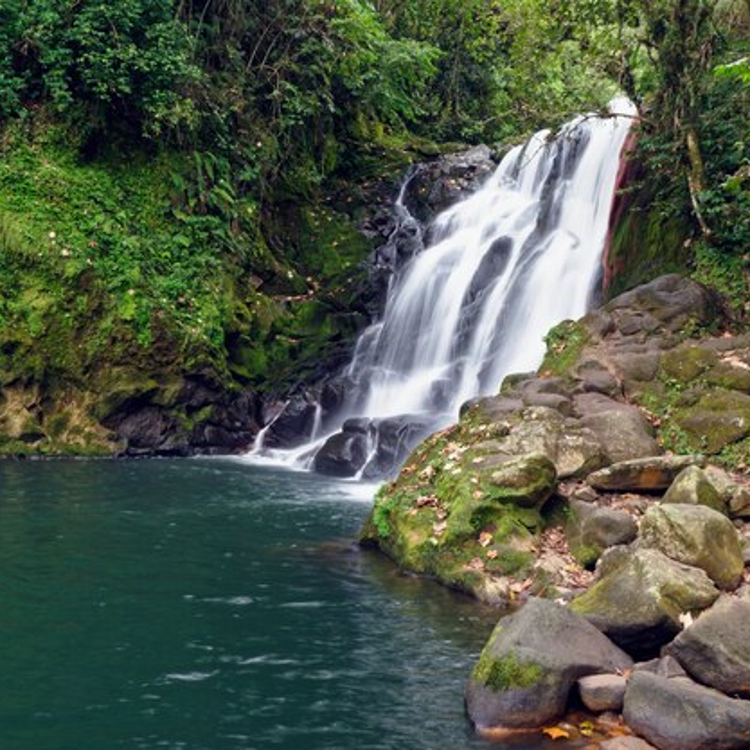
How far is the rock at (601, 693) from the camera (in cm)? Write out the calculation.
Edge pixels: (577, 688), (625, 688)
Physical size ≈ 31.4 cm
Size in pixels = 625 − 577 = 48 px
Focal length ≈ 910 px
Depth = focal length × physical size / size in pixels = 910 × 31.4 / 48 = 595.3 cm
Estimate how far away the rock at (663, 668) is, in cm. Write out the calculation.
Edge pixels: (635, 664), (687, 676)
Physical size ≈ 36.1 cm
Size in pixels = √((687 − 635)² + (676 − 664)²) = 53 px
Depth = focal length × physical size / size in pixels = 910 × 36.1 / 53 = 619.8 cm
